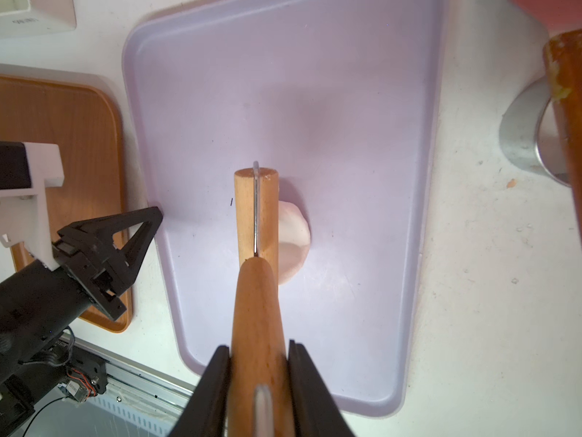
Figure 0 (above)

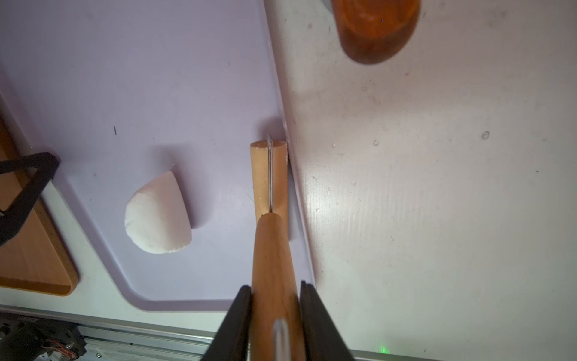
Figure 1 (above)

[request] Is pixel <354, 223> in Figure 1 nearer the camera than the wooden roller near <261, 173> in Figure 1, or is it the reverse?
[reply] The wooden roller near <261, 173> in Figure 1
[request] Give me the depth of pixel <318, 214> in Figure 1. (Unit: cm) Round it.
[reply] 20 cm
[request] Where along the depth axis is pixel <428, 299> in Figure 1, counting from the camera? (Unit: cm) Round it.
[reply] 22 cm
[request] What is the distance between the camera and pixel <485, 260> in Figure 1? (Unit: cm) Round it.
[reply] 19 cm
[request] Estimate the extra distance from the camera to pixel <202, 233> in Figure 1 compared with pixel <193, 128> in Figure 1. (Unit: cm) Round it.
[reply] 4 cm
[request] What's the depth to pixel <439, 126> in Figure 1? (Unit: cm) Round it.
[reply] 16 cm
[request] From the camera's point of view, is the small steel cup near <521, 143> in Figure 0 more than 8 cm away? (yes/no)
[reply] Yes
